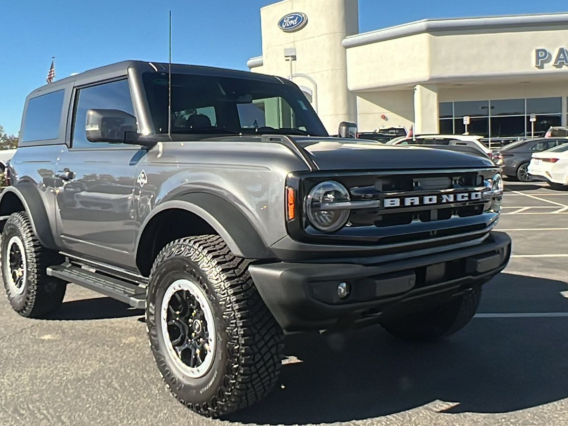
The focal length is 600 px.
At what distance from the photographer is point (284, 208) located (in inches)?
113

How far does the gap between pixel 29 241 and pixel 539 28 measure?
30841mm

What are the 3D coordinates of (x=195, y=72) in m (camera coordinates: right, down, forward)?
(-0.66, -1.05, 4.47)

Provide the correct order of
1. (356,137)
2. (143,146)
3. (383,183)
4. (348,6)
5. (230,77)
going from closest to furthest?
(383,183) < (143,146) < (230,77) < (356,137) < (348,6)

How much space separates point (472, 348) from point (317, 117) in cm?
220

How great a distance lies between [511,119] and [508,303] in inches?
1182

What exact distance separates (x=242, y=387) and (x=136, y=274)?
4.33 ft

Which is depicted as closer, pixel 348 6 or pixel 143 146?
pixel 143 146

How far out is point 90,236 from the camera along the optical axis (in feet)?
14.1

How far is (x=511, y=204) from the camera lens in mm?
14243

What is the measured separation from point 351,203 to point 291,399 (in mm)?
1240

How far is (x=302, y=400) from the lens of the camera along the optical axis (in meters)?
3.40

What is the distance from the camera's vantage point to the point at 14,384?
3.67m

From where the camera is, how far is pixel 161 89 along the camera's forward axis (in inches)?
165

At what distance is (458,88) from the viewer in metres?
33.5

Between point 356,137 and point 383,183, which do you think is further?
point 356,137

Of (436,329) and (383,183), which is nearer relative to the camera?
(383,183)

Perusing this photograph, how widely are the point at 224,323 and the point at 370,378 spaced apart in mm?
1240

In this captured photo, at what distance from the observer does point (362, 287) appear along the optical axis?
2.85 meters

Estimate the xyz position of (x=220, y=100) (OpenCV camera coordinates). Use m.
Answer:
(-0.47, -0.83, 4.44)

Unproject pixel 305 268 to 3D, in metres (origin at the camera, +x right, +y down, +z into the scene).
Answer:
(0.10, 0.26, 2.80)

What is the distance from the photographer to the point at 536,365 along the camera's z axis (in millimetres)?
3923

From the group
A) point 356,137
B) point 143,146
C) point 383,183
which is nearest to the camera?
point 383,183
